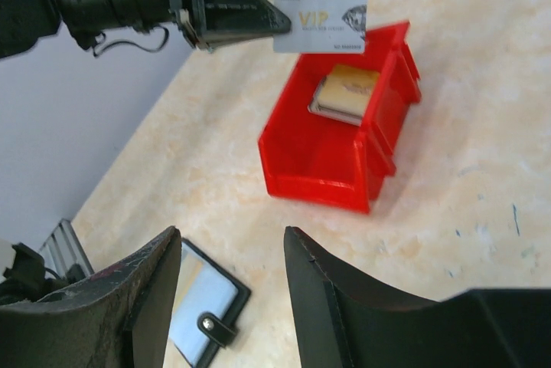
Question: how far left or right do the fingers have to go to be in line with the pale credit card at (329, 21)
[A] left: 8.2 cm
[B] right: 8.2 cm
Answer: B

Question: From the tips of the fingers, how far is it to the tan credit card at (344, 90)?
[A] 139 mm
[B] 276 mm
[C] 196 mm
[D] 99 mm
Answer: B

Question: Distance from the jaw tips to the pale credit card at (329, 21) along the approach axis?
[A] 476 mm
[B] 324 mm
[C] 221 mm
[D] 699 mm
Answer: C

